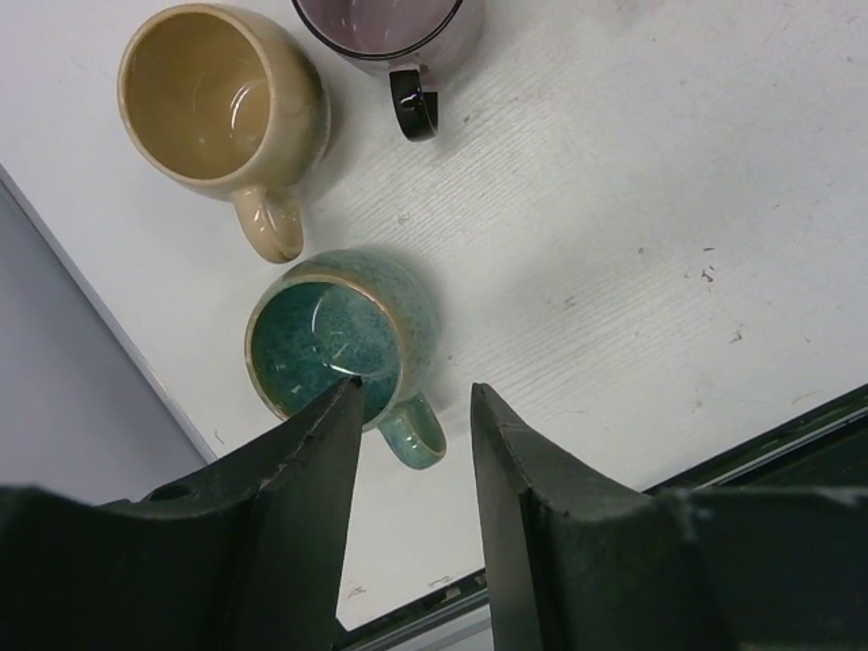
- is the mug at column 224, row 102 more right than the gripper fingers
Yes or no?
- No.
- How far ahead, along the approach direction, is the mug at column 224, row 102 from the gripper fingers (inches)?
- 9.1in.
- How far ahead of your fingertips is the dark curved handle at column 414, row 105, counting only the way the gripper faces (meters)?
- 0.165m.
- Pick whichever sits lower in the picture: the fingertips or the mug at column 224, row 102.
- The fingertips.
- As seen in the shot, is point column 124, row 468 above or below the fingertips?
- Below.
